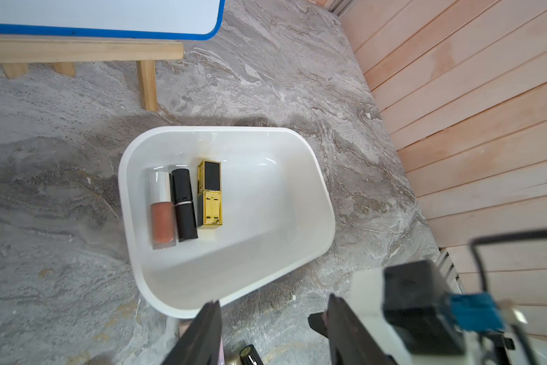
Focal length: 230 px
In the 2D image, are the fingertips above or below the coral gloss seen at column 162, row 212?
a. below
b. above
a
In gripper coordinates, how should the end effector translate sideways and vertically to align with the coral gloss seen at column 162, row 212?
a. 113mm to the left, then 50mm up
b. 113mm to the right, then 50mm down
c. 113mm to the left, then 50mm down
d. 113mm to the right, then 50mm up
c
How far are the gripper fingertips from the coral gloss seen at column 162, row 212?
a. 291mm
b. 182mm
b
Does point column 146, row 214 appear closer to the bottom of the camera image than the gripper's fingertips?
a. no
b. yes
a
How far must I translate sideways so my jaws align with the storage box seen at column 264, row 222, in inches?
0.5in to the left.
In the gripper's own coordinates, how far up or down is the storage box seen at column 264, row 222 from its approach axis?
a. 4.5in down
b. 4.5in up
a
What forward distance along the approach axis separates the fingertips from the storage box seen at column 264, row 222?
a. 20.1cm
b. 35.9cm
a
